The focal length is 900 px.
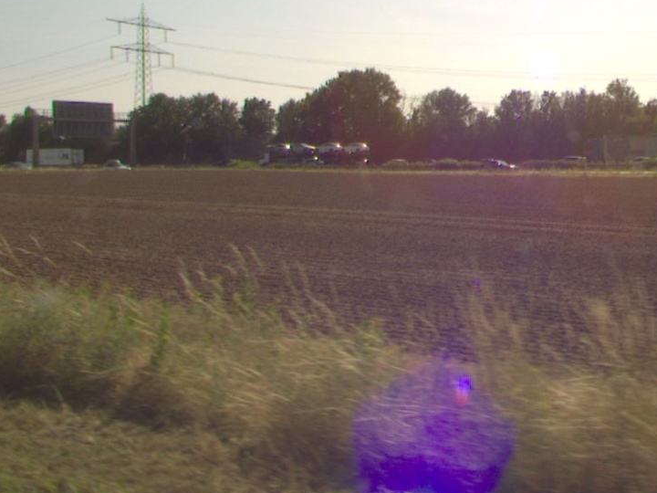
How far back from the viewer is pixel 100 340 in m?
7.21

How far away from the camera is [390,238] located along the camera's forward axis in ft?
75.8

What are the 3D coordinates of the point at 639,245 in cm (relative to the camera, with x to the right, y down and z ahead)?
(781, 2, 2168)

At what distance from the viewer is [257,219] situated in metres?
29.8

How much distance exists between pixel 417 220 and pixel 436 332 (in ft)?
61.9

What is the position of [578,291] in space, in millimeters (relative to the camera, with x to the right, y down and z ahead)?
(4120, 739, 14405)

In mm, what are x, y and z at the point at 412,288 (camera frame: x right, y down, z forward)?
(1413, 667, 14797)

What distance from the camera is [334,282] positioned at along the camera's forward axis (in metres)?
15.7

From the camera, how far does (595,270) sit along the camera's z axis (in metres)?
16.9

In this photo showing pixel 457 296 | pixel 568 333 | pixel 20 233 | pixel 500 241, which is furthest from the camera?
pixel 20 233

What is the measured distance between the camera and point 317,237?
935 inches

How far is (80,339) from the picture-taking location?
730 centimetres

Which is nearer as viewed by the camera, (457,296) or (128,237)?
(457,296)

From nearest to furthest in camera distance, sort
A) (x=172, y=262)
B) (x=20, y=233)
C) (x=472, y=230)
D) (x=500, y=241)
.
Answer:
1. (x=172, y=262)
2. (x=500, y=241)
3. (x=20, y=233)
4. (x=472, y=230)

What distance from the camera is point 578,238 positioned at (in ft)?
77.6

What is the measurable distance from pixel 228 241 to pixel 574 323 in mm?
12270

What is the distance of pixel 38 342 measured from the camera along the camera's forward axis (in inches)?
293

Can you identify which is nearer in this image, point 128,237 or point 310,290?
point 310,290

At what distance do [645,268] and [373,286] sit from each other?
19.0ft

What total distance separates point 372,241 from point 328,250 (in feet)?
7.30

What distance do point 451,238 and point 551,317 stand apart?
11.5 m

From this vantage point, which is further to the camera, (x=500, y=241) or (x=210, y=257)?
(x=500, y=241)

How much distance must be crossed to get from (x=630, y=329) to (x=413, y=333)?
9.27ft
